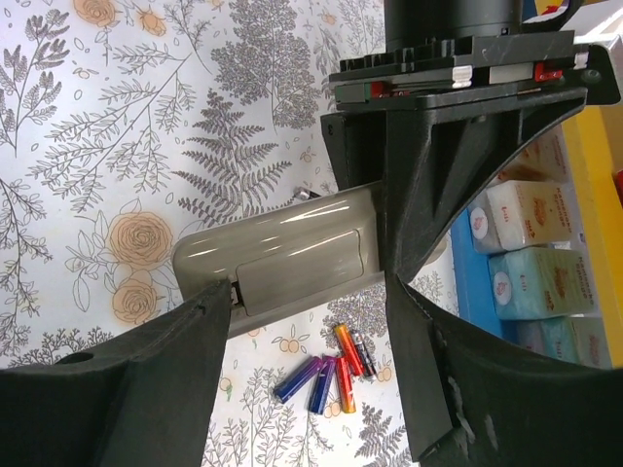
The distance between the camera and the point at column 461, row 18 comes out to 14.2 centimetres.
The depth of the point at column 585, row 260 exceeds that of the point at column 147, row 251 by 17.3 centimetres.
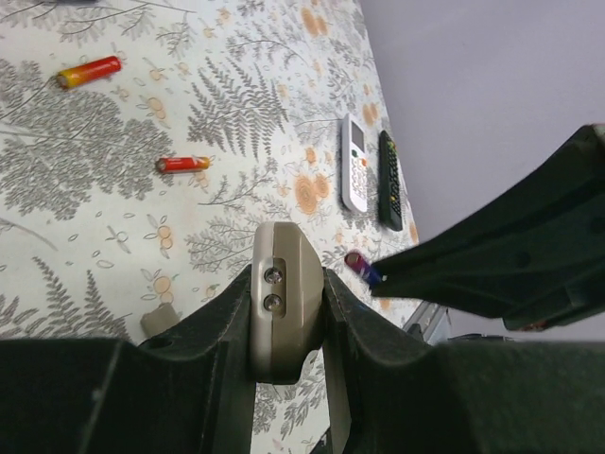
The distance between the camera and the point at column 105, row 127 comes out to 23.6 centimetres.
